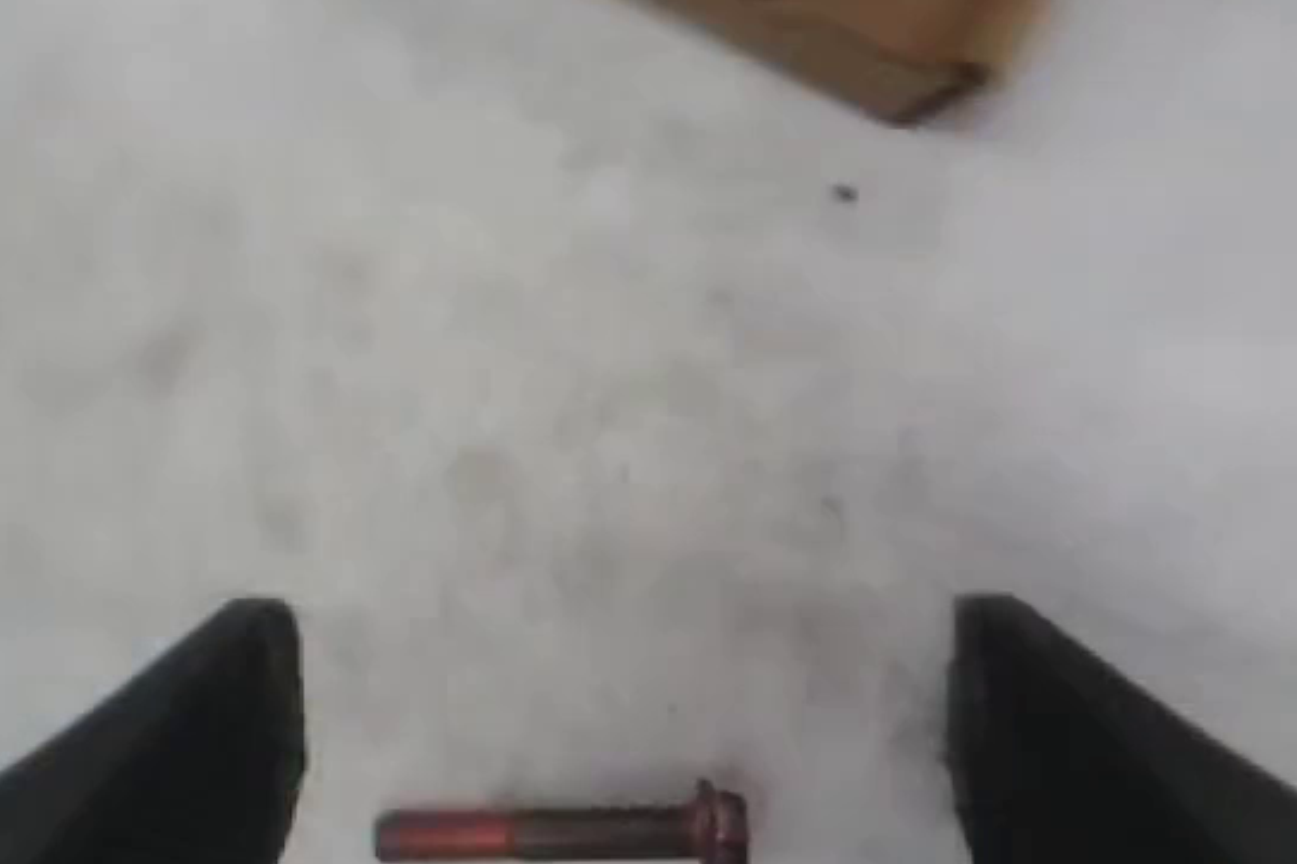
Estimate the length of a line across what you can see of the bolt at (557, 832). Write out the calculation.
Real size: about 7.7 cm
Edge pixels: (374, 832), (747, 832)
Size in pixels = 747 - 374 = 373 px
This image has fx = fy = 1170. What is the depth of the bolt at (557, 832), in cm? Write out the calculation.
Distance from the camera = focal length * real size / size in pixels = 1170 * 7.7 / 373 = 24.2 cm
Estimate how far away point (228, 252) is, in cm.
24.7
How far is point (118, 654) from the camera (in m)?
0.244
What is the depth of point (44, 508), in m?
0.244
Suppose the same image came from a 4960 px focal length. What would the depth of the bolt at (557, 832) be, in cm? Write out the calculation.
Distance from the camera = focal length * real size / size in pixels = 4960 * 7.7 / 373 = 102.4 cm
